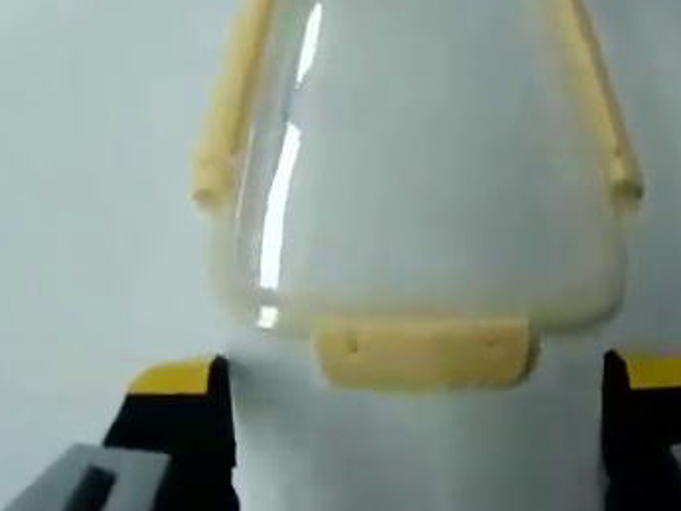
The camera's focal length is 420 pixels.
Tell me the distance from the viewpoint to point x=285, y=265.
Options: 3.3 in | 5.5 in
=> 5.5 in
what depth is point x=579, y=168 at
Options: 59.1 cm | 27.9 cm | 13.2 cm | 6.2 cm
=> 13.2 cm
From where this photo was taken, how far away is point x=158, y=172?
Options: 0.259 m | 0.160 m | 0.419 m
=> 0.160 m
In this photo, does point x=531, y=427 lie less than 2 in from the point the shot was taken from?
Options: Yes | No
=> No
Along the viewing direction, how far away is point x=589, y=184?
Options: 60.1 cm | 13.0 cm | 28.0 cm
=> 13.0 cm
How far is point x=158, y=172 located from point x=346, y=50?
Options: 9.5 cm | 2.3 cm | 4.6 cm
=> 9.5 cm
